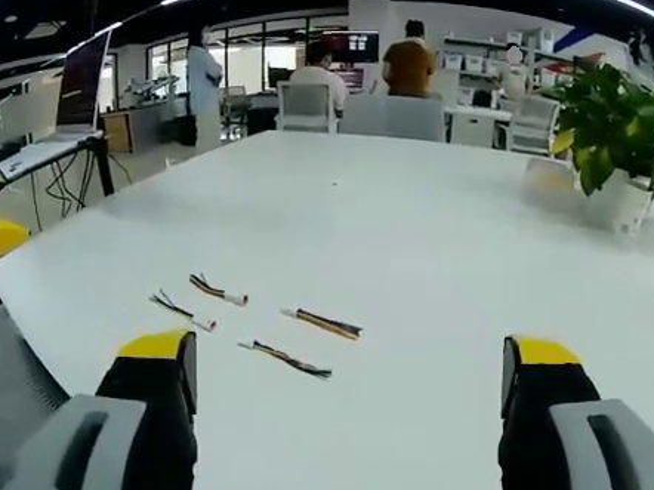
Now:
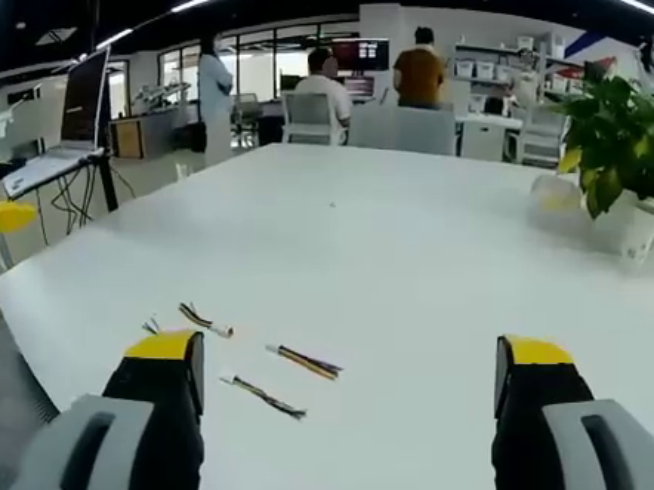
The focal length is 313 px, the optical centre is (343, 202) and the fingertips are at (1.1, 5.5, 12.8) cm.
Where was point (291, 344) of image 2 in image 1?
[308, 308]
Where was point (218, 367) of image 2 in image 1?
[235, 334]
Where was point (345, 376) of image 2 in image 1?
[364, 337]
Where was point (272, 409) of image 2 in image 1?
[295, 370]
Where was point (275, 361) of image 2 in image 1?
[294, 325]
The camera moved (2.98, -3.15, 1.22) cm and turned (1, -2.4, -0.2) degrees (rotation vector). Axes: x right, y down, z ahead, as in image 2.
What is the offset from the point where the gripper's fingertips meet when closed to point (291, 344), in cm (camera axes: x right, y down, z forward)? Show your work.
Same point in image 1: (308, 308)
Lens distortion: too large to triangulate
Estimated depth ~ 29.9 cm
Right of the camera ~ -5.4 cm
Down from the camera ~ 14.8 cm
From the fingertips = (right, down, depth) - fingertips = (-5.4, 14.8, 29.9) - (1.1, 5.5, 12.8) = (-6.5, 9.3, 17.1) cm
Would the fingertips close on that exact spot? no
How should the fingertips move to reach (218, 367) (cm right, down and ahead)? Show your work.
Same point in image 1: (235, 334)
Lens distortion: too large to triangulate
Estimated depth ~ 26.0 cm
Right of the camera ~ -12.3 cm
Down from the camera ~ 16.4 cm
From the fingertips = (right, down, depth) - fingertips = (-12.3, 16.4, 26.0) - (1.1, 5.5, 12.8) = (-13.4, 10.9, 13.2) cm
Would the fingertips close on that exact spot? no
